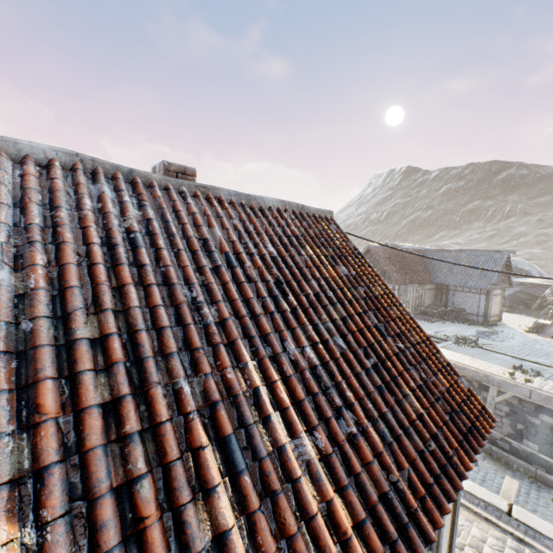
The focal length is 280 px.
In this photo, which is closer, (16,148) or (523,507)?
(16,148)

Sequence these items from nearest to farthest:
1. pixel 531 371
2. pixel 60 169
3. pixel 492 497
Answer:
1. pixel 60 169
2. pixel 492 497
3. pixel 531 371

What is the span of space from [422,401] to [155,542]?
2.98 metres

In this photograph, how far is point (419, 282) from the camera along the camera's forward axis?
2373 cm

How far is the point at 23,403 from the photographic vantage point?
1.49 metres

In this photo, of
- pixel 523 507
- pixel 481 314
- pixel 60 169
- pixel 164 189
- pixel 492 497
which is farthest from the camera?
pixel 481 314

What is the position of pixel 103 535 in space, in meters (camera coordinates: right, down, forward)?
(-0.81, 1.21, 1.29)

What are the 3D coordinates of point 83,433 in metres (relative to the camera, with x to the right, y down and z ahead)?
(-1.05, 0.85, 1.51)

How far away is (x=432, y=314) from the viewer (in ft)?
77.6

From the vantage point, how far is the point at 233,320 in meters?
2.63

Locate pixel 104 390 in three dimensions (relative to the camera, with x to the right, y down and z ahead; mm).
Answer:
(-1067, 703, 1711)

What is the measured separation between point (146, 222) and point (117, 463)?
211 centimetres

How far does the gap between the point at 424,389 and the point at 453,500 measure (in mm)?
1121

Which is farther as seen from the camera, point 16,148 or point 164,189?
point 164,189

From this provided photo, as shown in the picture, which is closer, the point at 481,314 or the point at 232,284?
the point at 232,284

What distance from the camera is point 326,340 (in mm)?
3082

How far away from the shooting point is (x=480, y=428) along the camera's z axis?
347cm

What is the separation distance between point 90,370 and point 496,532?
306 inches

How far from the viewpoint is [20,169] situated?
97.1 inches

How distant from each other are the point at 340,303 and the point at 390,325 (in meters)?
0.92

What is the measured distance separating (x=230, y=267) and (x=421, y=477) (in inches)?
107

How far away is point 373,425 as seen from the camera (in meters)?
2.65

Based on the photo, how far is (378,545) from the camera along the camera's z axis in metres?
1.91
